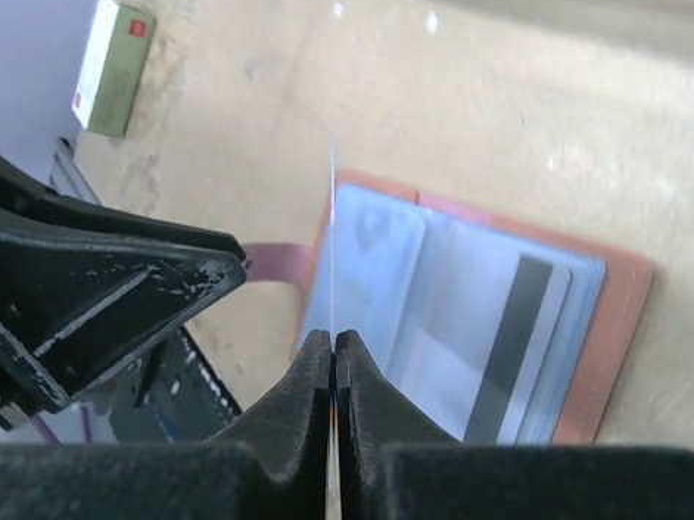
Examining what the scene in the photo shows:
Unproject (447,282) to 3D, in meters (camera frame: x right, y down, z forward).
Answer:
(0.038, 0.008, 0.220)

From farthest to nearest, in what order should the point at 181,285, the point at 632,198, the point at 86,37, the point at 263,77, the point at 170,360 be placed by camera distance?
the point at 86,37 → the point at 170,360 → the point at 263,77 → the point at 181,285 → the point at 632,198

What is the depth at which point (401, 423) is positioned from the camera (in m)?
0.085

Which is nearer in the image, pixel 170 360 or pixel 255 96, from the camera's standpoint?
pixel 255 96

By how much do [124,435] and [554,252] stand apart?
1.272ft

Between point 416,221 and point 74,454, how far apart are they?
0.210 metres

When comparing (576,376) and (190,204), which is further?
(190,204)

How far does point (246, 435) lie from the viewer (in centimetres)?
7.9

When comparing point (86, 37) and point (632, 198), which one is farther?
point (86, 37)

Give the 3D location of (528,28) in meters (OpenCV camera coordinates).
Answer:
(0.067, -0.085, 0.215)

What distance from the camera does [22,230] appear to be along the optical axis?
189 mm

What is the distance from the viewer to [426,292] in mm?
228

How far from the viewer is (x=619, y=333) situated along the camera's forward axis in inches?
6.91

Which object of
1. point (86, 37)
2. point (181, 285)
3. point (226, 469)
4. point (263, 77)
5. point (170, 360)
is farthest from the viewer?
point (86, 37)

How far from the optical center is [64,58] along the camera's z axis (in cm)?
63.6

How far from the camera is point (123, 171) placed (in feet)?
1.729

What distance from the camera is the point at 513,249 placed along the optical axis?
200 millimetres

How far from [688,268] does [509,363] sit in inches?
2.42

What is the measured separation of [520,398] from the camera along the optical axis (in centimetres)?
19.1

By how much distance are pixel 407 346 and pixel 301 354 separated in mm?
116

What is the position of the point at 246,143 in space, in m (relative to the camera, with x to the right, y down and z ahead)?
(-0.062, -0.072, 0.361)

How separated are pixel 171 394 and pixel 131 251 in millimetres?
225

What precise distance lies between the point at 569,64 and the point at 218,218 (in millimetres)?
244
